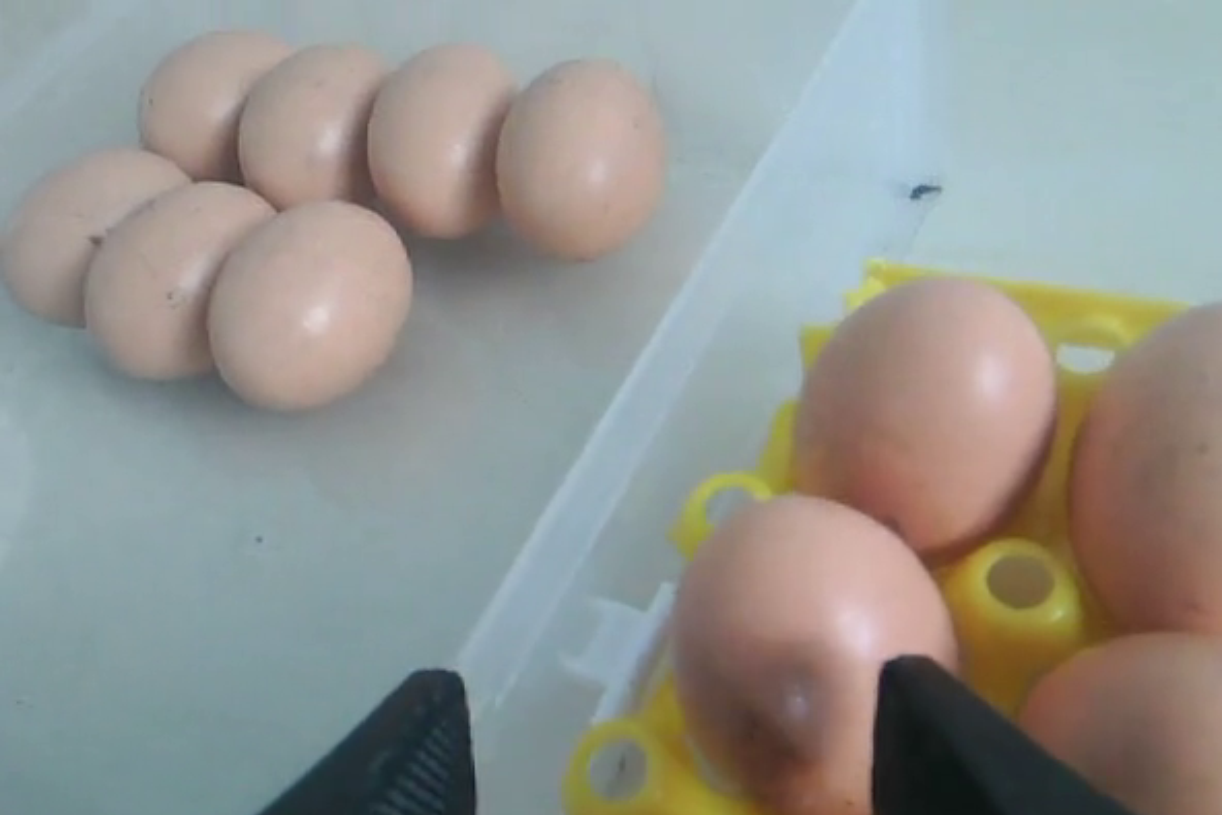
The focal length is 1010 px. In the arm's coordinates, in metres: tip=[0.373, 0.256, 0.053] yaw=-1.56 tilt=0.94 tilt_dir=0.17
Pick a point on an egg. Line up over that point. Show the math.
Egg: at (804, 650)
Going straight down, the gripper lands at: (711, 812)
Gap right in the image: about 0.016 m
Gap up in the image: about 0.015 m
Image right, in the arm's axes = (cos(yaw), sin(yaw)) = (cos(-1.56), sin(-1.56)) = (0.011, -1.000)
Image up, in the arm's axes = (-sin(yaw), cos(yaw)) = (1.000, 0.011)
Move = gap right * image right + gap up * image up = 0.016 * (0.011, -1.000) + 0.015 * (1.000, 0.011) = (0.015, -0.016) m
New position = tip + move = (0.373, 0.256) + (0.015, -0.016) = (0.388, 0.240) m
Length of the move = sqrt(0.015^2 + (-0.016)^2) = 0.022 m
Lined up already (within 0.02 m)? 0.022 >= 0.02, so no
